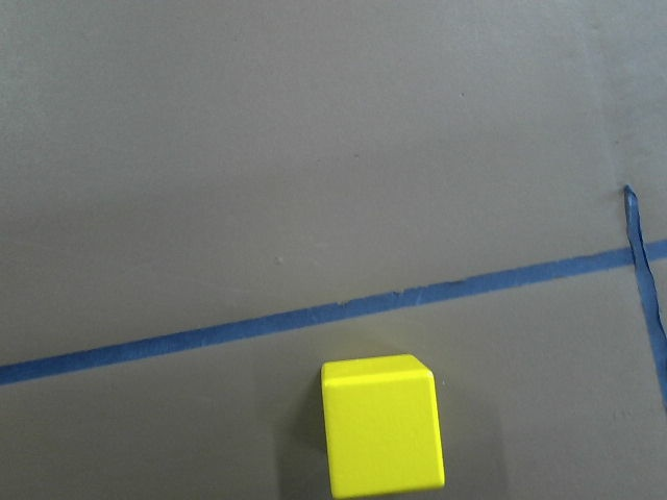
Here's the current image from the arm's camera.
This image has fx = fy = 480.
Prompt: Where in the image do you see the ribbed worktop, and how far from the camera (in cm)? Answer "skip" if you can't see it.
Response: skip

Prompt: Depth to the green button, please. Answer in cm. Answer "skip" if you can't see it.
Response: skip

